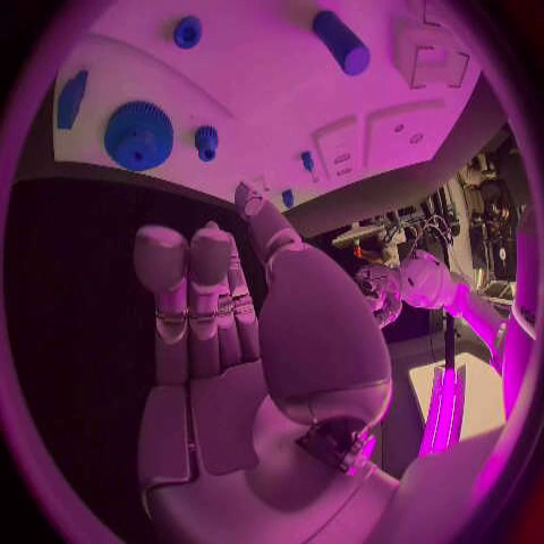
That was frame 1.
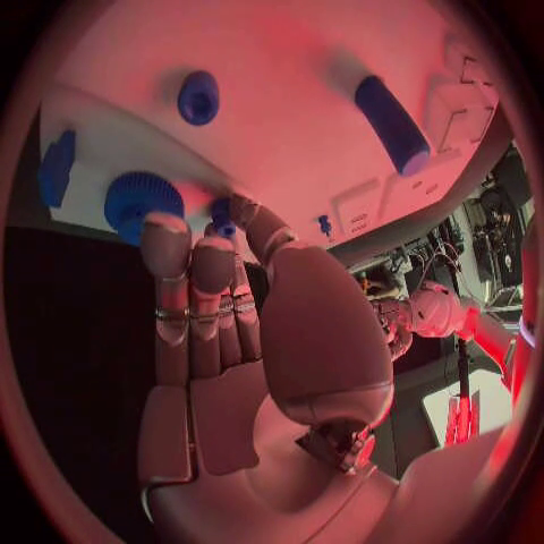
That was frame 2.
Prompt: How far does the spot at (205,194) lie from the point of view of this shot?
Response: The spot at (205,194) sits 4.0 in from the camera.

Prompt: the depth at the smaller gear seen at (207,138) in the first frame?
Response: The smaller gear seen at (207,138) in the first frame is at a depth of 4.2 in.

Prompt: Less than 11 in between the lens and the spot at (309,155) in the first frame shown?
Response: Yes

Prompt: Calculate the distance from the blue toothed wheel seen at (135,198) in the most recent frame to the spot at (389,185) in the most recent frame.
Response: In the real scene, the blue toothed wheel seen at (135,198) in the most recent frame and the spot at (389,185) in the most recent frame are separated by 8.6 in, point to point.

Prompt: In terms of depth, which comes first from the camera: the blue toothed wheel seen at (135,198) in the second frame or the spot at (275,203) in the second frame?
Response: Depth-wise, of the blue toothed wheel seen at (135,198) in the second frame and the spot at (275,203) in the second frame, the nearer is the blue toothed wheel seen at (135,198) in the second frame.

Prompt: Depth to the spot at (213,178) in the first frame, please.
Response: The spot at (213,178) in the first frame has a depth from the camera of 7.1 in.

